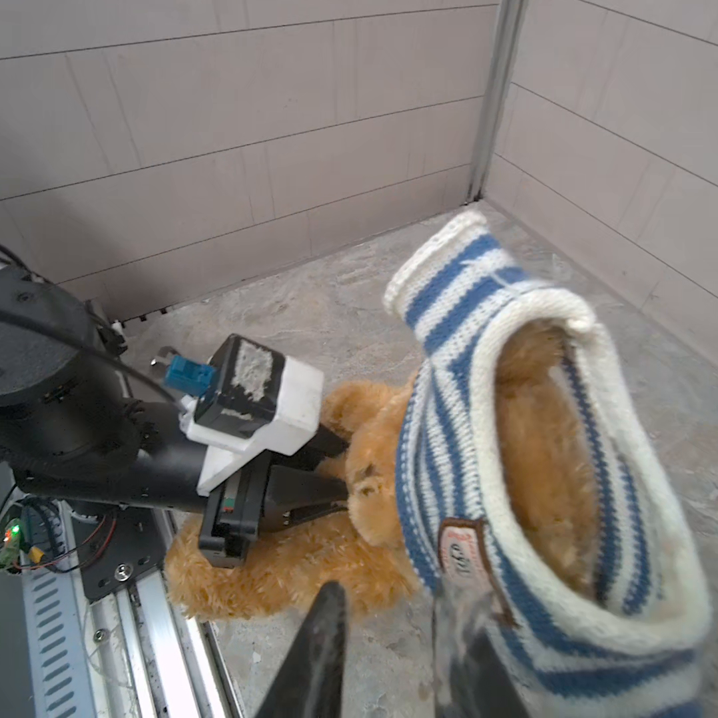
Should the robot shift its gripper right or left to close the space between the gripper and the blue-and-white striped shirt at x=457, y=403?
right

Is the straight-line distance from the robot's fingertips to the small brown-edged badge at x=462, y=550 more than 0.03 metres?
yes

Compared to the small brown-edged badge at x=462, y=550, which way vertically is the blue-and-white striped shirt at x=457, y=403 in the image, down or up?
up

